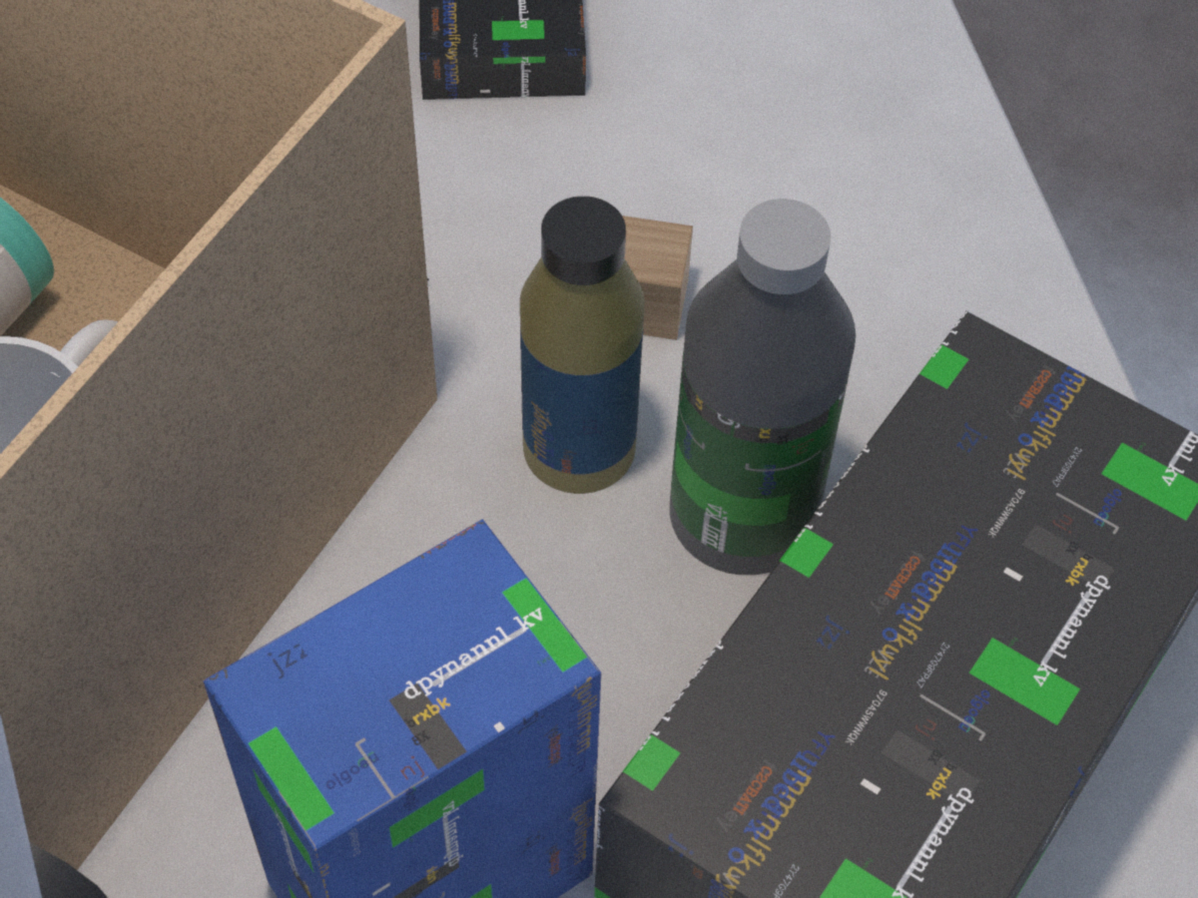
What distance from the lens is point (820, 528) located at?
2.376ft

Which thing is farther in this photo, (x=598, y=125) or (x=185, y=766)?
(x=598, y=125)

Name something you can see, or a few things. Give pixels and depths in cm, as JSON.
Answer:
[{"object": "box", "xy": [420, 737], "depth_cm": 59.5}]

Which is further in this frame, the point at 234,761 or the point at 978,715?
the point at 978,715

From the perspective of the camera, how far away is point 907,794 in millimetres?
671

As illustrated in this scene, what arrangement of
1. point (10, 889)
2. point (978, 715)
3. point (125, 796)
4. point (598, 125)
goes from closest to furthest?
point (10, 889) → point (978, 715) → point (125, 796) → point (598, 125)

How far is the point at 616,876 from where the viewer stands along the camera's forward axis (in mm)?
709

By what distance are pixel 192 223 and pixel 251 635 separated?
0.174 m

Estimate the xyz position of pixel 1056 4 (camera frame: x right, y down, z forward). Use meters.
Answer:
(0.463, -0.450, 2.095)

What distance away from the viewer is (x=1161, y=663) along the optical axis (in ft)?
2.612

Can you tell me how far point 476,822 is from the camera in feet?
2.088

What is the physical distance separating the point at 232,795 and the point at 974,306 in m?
0.372

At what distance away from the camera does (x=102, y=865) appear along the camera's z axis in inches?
29.30

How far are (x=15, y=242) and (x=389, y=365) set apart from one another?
6.53 inches

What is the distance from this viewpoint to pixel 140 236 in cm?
87.5

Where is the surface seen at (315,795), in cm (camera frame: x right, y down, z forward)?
(-8.0, 9.8, 58.5)

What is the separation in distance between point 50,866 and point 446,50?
0.438 m

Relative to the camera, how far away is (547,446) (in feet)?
2.655
